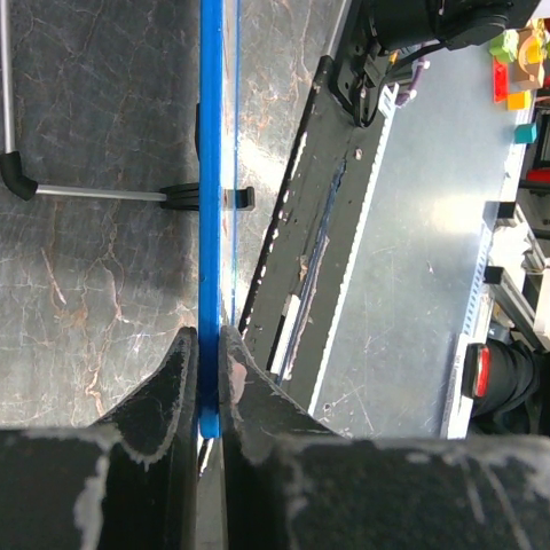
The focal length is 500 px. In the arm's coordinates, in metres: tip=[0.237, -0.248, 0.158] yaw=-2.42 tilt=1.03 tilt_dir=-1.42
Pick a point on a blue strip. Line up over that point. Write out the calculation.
Blue strip: at (209, 340)
Going straight down, the gripper lands at: (17, 296)
Offset right in the picture: about -0.013 m (measured parallel to the ground, though from here the point appears right of the landing spot)
Offset up in the picture: about 0.003 m
Picture right, in the arm's axes = (cos(yaw), sin(yaw)) = (cos(-2.42), sin(-2.42)) = (-0.751, -0.661)
Picture up, in the arm's axes = (-sin(yaw), cos(yaw)) = (0.661, -0.751)
Move = offset right * picture right + offset up * picture up = -0.013 * (-0.751, -0.661) + 0.003 * (0.661, -0.751) = (0.012, 0.006) m
Goal = tip + move = (0.237, -0.248) + (0.012, 0.006) = (0.249, -0.242) m
Length of the move = sqrt(0.012^2 + 0.006^2) = 0.013 m
Lined up already (within 0.02 m)? 0.013 < 0.02, so yes
